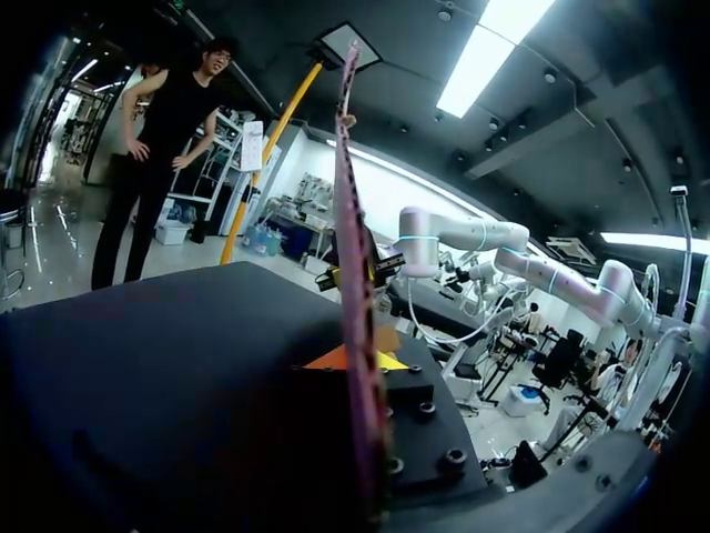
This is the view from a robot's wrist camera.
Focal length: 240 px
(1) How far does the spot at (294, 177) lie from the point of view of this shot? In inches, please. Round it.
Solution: The depth is 191 inches.
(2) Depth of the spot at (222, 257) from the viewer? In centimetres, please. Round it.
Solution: Maybe 93 centimetres.
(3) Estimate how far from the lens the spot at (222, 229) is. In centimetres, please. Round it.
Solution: The depth is 344 centimetres.
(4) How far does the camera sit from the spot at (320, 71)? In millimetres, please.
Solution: 3048 millimetres or so.
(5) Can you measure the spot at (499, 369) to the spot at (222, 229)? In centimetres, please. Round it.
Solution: Approximately 427 centimetres.
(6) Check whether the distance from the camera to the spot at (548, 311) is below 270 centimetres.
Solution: No
